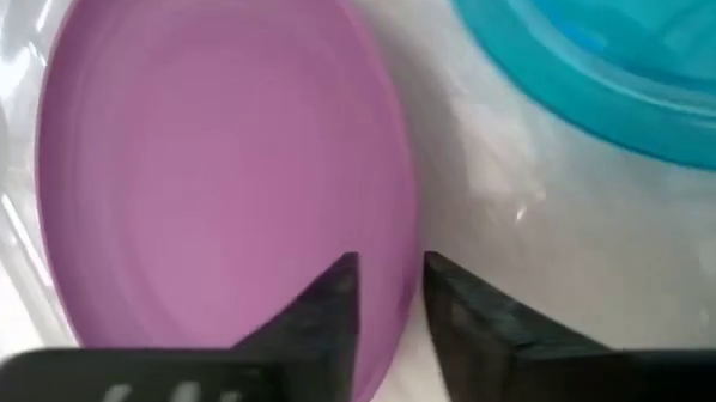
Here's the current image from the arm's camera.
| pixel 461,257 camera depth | 11.9 centimeters |
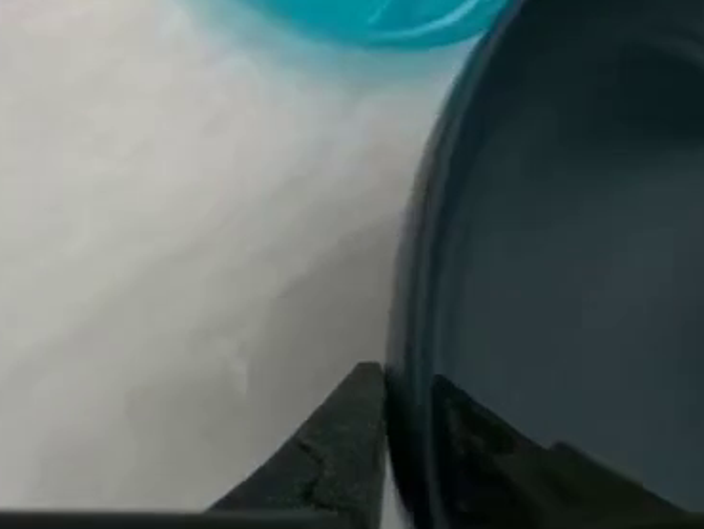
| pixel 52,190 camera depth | 19.2 centimeters |
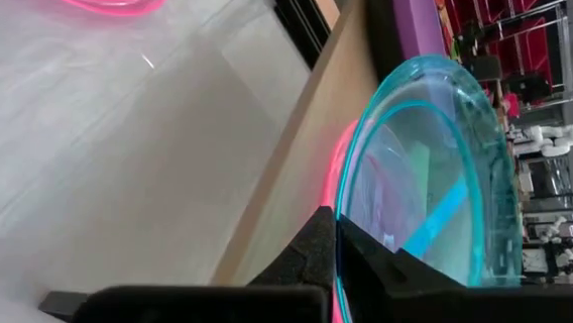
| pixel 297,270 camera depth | 6.5 centimeters |
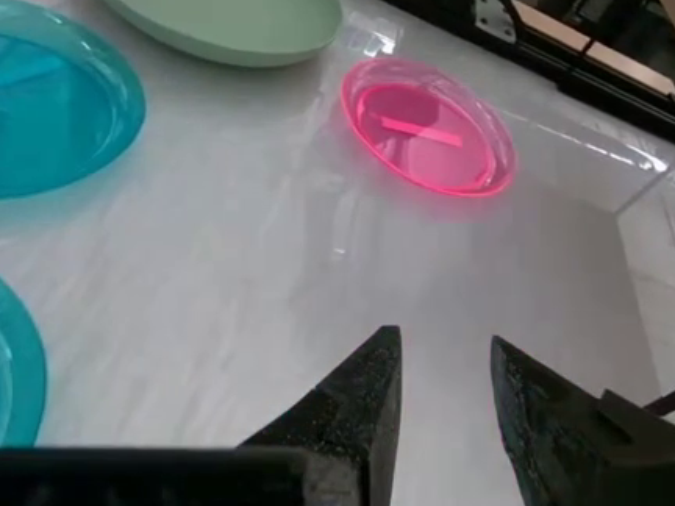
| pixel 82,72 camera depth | 32.1 centimeters |
